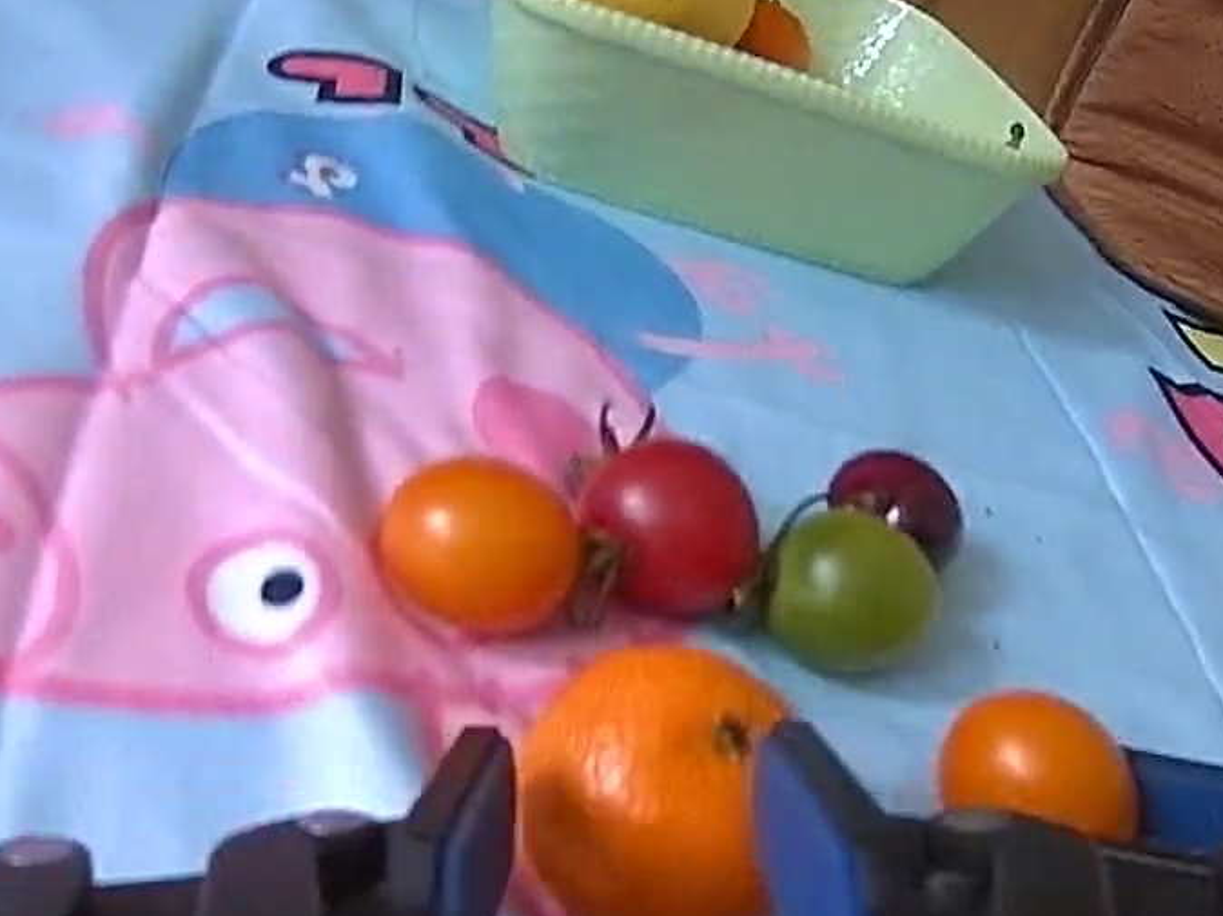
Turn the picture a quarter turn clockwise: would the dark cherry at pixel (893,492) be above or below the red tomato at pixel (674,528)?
below
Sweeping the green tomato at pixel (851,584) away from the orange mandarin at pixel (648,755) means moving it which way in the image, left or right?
right
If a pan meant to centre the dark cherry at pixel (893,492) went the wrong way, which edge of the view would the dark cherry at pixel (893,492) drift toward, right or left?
right
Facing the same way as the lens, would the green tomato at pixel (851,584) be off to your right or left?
right
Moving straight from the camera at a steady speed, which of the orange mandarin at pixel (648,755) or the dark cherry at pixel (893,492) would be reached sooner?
the orange mandarin
